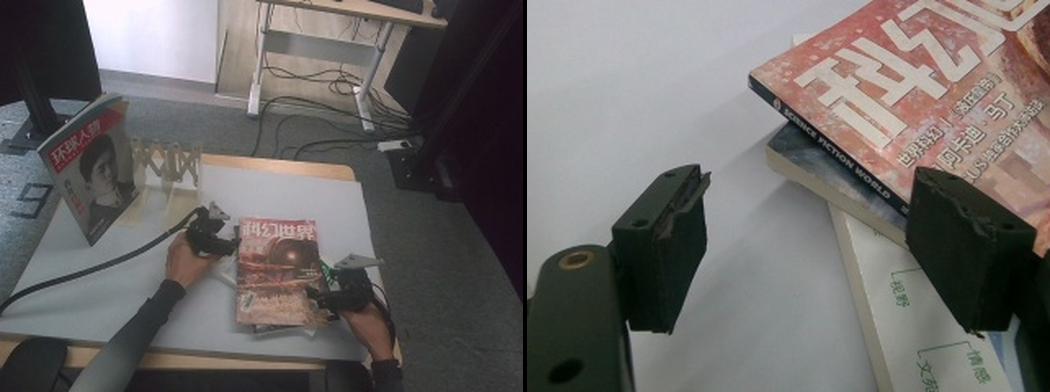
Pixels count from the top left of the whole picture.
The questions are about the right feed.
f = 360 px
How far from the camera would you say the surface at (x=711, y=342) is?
I'd estimate 115 millimeters.
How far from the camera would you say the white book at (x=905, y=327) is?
I'd estimate 103 millimeters.
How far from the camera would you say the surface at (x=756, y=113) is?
I'd estimate 165 millimeters.
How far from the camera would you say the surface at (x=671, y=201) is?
I'd estimate 80 millimeters.
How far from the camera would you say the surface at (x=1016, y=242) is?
I'd estimate 67 millimeters.
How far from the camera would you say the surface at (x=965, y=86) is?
I'd estimate 135 millimeters.
